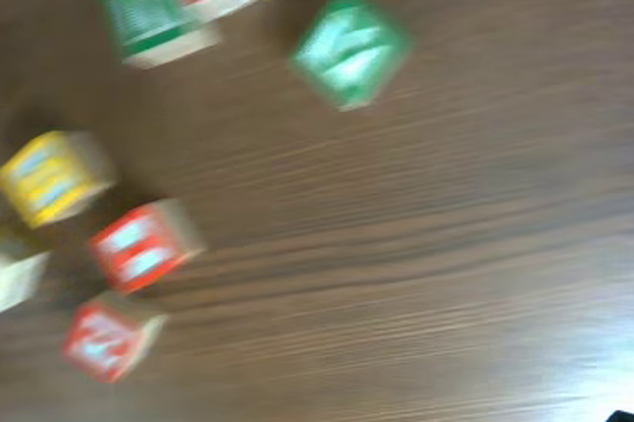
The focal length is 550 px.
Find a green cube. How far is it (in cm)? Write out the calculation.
Location: (160, 29)
Edge pixels: (115, 28), (185, 4)
Apparent span = √((185 − 115)² + (28 − 4)²) = 74 px
Physical span ≈ 3.1 cm
Depth = focal length × physical span / apparent span = 550 × 3.1 / 74 = 23.0 cm
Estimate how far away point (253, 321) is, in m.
0.277
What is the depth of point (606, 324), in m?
0.247
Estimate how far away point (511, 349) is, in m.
0.258
